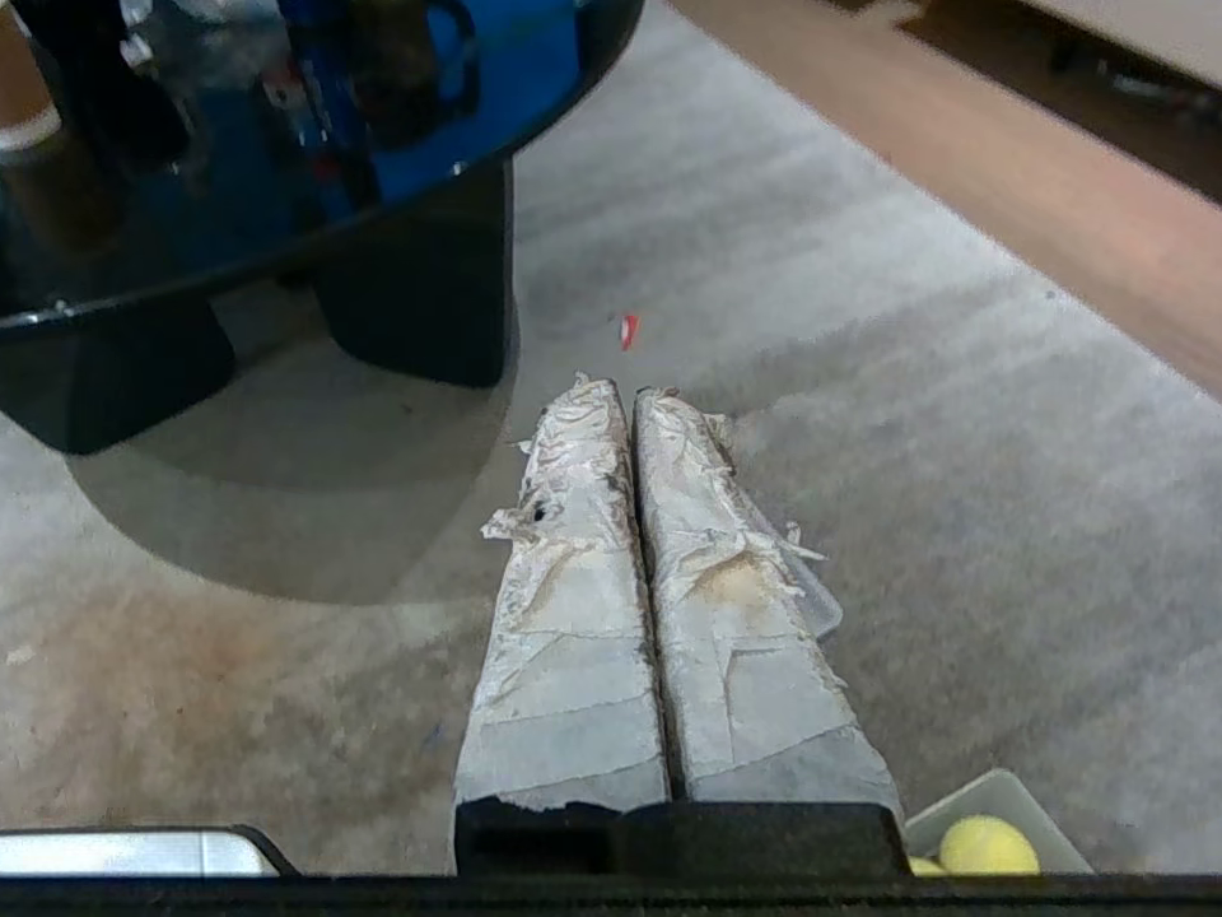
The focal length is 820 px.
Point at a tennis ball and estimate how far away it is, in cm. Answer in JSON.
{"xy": [982, 845], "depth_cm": 60.0}
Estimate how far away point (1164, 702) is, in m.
0.710
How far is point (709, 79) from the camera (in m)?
1.496
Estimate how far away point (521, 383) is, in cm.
103.4
